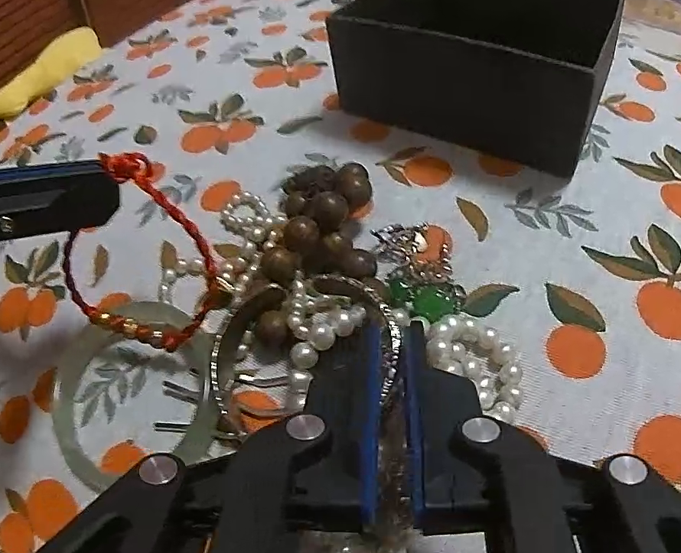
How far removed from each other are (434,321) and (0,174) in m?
0.149

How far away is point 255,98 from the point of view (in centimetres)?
26.5

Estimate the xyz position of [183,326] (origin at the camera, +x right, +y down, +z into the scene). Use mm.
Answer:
(-60, 20, 172)

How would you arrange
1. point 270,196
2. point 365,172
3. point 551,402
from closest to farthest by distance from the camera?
point 551,402 < point 365,172 < point 270,196

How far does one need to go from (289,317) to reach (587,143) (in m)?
0.167

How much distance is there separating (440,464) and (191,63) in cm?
32.9

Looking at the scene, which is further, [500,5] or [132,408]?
[500,5]

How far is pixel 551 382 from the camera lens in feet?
0.454

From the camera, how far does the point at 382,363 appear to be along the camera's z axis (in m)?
0.107

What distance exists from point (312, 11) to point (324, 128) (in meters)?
0.177

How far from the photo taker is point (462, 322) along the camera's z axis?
145 mm

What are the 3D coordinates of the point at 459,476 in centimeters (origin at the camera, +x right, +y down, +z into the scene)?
(2.0, 3.5, 7.5)

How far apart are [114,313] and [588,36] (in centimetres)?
29.4

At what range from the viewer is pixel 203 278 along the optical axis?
186mm

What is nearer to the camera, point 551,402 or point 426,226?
point 551,402

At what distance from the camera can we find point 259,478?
0.235 ft

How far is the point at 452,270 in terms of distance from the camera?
0.171 m

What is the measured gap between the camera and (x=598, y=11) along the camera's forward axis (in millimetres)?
215

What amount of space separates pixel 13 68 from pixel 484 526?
97.1 centimetres

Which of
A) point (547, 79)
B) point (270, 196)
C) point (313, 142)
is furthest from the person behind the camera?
point (313, 142)

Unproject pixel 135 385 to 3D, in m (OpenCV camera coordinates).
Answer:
(-0.076, 0.041, 0.159)

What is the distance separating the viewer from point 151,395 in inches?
6.14

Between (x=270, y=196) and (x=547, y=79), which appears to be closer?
(x=547, y=79)
